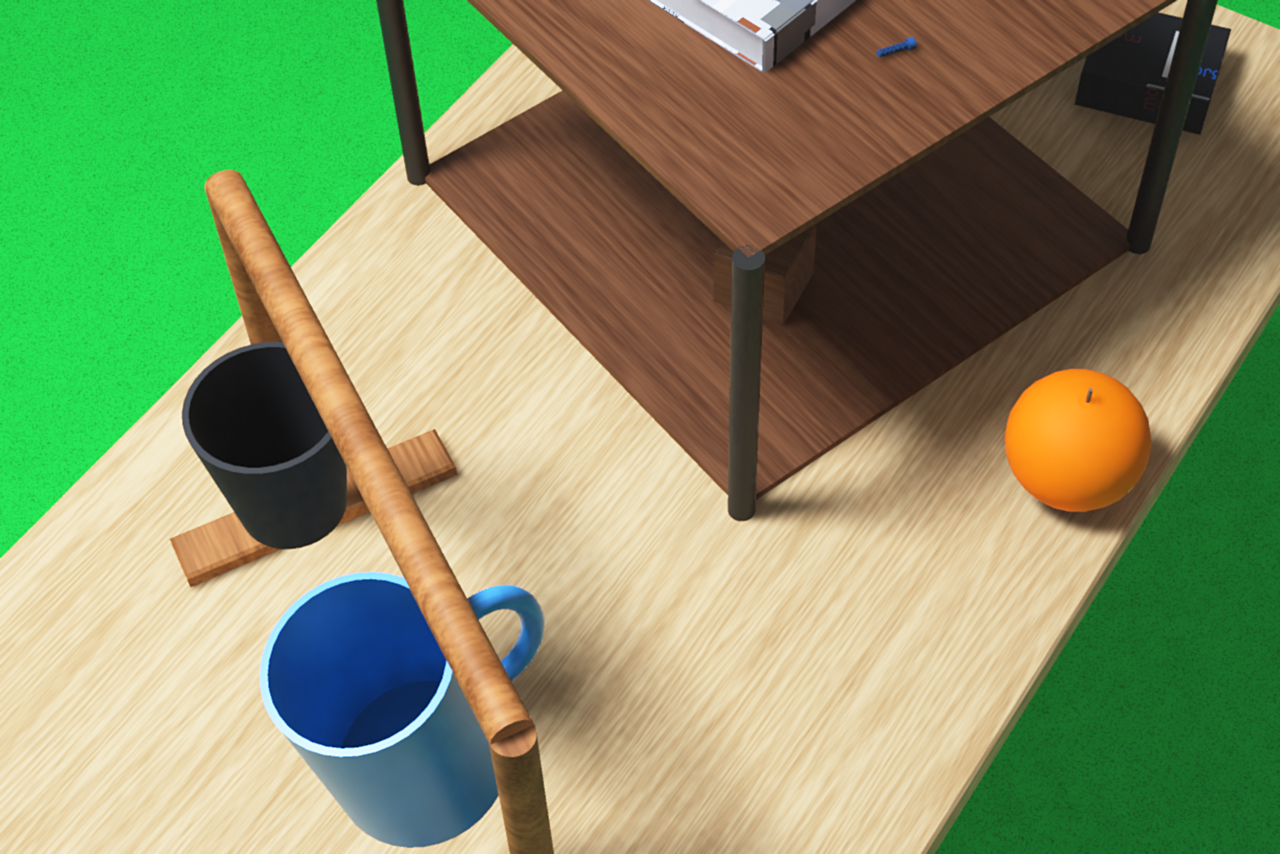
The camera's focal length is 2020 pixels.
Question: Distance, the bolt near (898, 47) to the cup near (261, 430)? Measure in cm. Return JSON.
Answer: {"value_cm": 37.6}

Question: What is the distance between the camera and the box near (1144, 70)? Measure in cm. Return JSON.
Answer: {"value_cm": 127.8}

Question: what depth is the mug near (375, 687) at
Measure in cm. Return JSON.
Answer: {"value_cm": 88.4}

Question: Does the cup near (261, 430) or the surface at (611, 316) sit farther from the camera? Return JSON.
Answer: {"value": "surface at (611, 316)"}

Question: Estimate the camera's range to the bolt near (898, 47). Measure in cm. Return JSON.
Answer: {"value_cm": 102.6}

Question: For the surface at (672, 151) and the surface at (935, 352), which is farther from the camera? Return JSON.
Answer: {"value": "surface at (935, 352)"}

